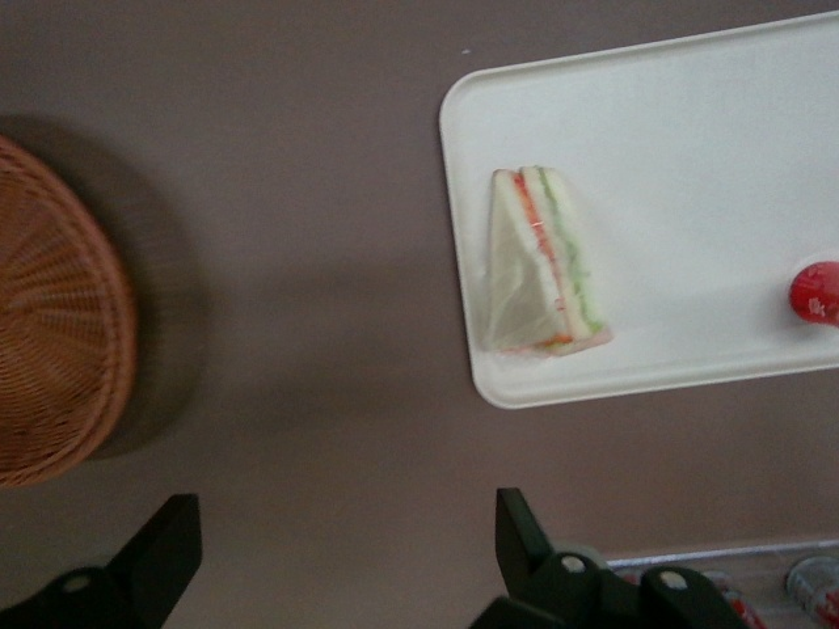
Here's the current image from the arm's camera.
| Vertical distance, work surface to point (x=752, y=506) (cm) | 0.0 |
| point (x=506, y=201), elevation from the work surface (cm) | 1.6 |
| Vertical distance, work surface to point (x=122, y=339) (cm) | 6.0 |
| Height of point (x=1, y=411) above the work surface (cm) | 1.6 |
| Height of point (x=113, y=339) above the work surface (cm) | 6.1 |
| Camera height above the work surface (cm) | 41.2 |
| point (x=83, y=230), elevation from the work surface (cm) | 5.3 |
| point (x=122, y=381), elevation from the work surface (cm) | 6.0 |
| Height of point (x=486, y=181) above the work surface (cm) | 0.0 |
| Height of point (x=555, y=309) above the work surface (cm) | 8.9 |
